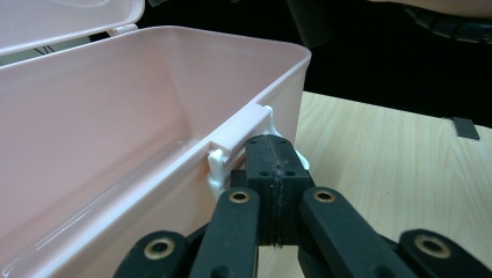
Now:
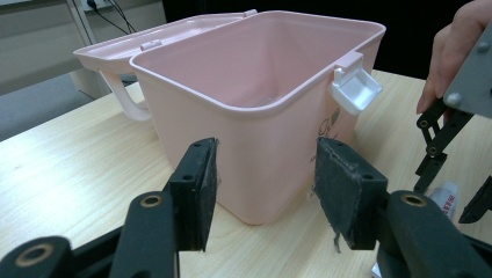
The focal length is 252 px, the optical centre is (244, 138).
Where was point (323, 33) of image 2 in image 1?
[231, 57]
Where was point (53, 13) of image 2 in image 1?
out of view
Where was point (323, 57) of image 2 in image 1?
[237, 90]
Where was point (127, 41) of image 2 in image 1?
out of view
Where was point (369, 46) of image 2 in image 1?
[287, 85]
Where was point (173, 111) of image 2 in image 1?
out of view
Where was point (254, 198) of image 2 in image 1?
out of view
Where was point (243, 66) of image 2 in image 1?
[127, 106]
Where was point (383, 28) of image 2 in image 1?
[308, 53]
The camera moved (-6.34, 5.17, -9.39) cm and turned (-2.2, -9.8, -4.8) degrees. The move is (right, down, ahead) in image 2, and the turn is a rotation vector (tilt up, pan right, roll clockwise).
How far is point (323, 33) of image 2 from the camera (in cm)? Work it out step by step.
In image 1: (231, 57)
Lens distortion: small
With the camera's turn undone = (231, 57) rotated by (2.2, 9.8, 4.8) degrees = (282, 46)
Parallax in x = 282 - 323 = -41 px
Pixels from centre = 282 - 244 = 38 px
Depth = (focal length * move right - pixels from centre * move ahead) / parallax = (252 * (-6.34) - 38 * (-9.39)) / (-41) = (-1597.68 - (-356.82)) / (-41) = -1240.86 / (-41) = 30.3 cm
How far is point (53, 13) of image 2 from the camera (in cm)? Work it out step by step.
In image 1: out of view, so can't triangulate
Depth by eye ≈ 122.0 cm
